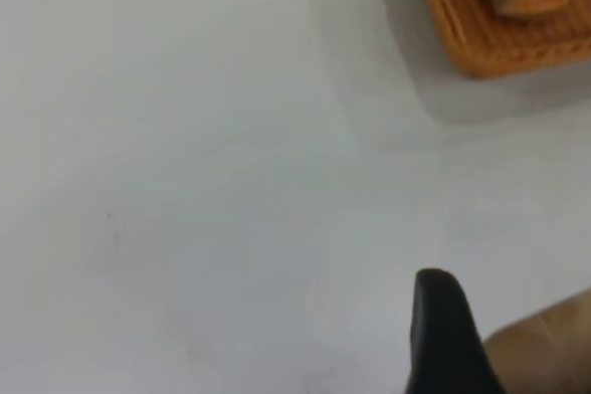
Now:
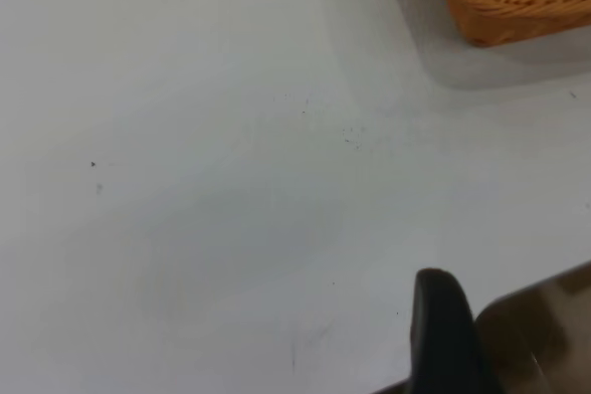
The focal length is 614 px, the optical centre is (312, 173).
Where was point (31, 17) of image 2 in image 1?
[37, 70]
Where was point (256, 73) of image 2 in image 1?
[258, 118]
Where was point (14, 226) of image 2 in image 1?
[40, 284]
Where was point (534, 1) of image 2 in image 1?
[525, 55]
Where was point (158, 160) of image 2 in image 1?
[170, 211]
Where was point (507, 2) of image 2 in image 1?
[498, 58]
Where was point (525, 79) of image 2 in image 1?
[520, 112]
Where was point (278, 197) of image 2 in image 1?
[286, 243]
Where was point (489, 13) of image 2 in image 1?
[481, 68]
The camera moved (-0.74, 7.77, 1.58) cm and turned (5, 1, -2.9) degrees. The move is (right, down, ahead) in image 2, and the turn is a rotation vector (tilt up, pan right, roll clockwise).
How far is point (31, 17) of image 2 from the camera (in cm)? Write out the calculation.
Match in image 1: (37, 70)
Lens distortion: small
Without the rotation = (37, 70) rotated by (-5, -1, 2.9) degrees = (32, 110)
Parallax in y = 110 - 17 = 93 px
Pixels from centre = 110 - 173 = -63 px
Depth = (focal length * move down - pixels from centre * move ahead) / parallax = (614 * 7.77 - (-63) * 1.58) / 93 = (4770.78 - (-99.54)) / 93 = 4870.32 / 93 = 52.4 cm
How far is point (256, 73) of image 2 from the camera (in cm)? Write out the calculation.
Match in image 1: (258, 118)
Lens distortion: small
Without the rotation = (258, 118) rotated by (-5, -1, 2.9) degrees = (249, 169)
Parallax in y = 169 - 73 = 96 px
Pixels from centre = 169 - 173 = -4 px
Depth = (focal length * move down - pixels from centre * move ahead) / parallax = (614 * 7.77 - (-4) * 1.58) / 96 = (4770.78 - (-6.32)) / 96 = 4777.1 / 96 = 49.8 cm
